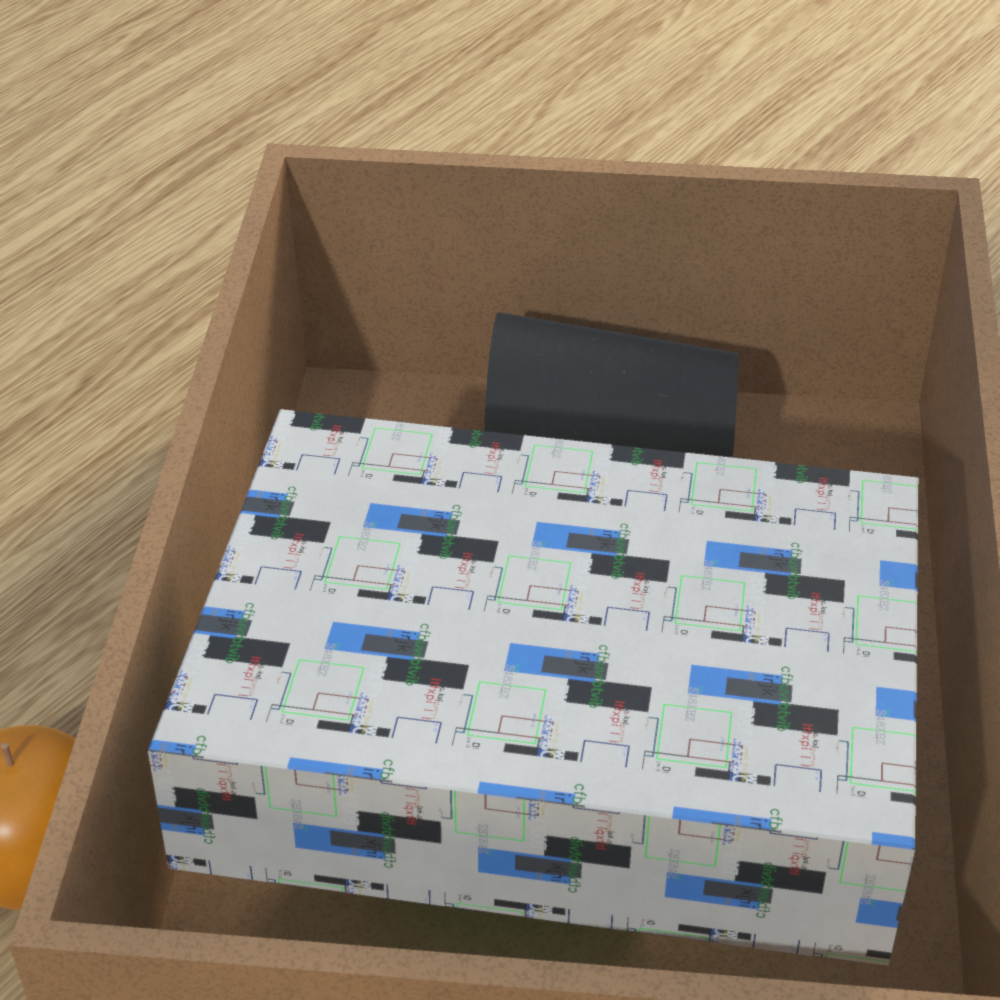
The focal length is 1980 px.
**Question:** If I'm looking through this camera, how far away is the box located at (558,686)?
**Answer:** 597 millimeters

**Question:** If I'm looking through this camera, how far away is pixel (381,516)?
**Answer:** 653 millimeters

**Question:** If I'm looking through this camera, how far away is the cup located at (609,388)?
**Answer:** 807 millimeters

**Question:** If I'm looking through this camera, how far away is pixel (646,785)?
**Answer:** 569 millimeters

**Question:** If I'm looking through this camera, how far away is pixel (990,761)?
**Answer:** 658 millimeters

